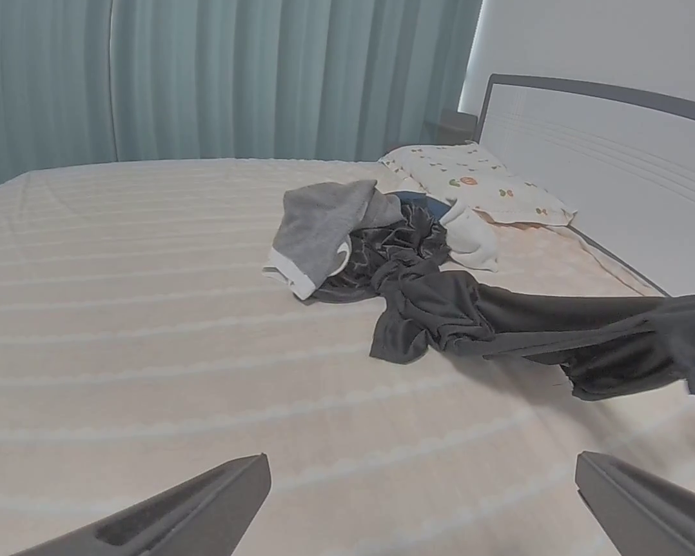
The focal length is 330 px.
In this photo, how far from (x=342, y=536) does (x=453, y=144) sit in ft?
5.242

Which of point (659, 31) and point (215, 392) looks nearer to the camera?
point (215, 392)

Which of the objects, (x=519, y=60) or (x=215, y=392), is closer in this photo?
(x=215, y=392)

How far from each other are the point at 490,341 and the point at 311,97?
4.999ft

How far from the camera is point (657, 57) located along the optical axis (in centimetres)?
51.1

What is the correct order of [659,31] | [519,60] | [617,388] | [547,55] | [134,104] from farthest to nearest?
[134,104]
[519,60]
[547,55]
[659,31]
[617,388]

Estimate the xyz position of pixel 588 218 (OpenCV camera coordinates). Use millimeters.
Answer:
(661, -177, 773)

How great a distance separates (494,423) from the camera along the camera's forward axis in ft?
1.037

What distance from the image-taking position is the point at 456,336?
389mm

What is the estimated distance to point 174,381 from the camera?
0.353 m

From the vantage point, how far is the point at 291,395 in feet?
1.144

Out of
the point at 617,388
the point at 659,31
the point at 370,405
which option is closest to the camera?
the point at 617,388

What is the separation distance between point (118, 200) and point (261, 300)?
64.7 centimetres

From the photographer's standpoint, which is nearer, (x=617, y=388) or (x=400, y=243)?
(x=617, y=388)

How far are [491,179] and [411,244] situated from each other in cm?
48.0

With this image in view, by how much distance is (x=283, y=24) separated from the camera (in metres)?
1.318

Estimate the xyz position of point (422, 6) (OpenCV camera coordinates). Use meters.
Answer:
(0.297, -1.320, 1.340)

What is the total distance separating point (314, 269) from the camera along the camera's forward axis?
494 millimetres

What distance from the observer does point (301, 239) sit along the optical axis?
551 mm

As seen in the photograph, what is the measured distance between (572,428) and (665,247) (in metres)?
0.572

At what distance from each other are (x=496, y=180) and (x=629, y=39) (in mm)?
570

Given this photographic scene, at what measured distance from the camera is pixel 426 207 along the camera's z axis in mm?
632

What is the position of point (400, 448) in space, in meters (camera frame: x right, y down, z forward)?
(0.046, 0.164, 0.295)
